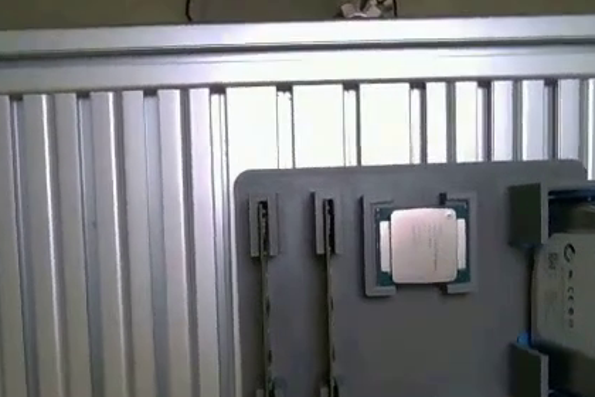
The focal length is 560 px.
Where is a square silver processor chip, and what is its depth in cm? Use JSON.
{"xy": [424, 231], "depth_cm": 31.4}
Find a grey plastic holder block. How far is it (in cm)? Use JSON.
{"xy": [414, 350], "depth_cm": 33.2}
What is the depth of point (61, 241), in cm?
33.6
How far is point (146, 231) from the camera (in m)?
0.335
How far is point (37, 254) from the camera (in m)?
0.336
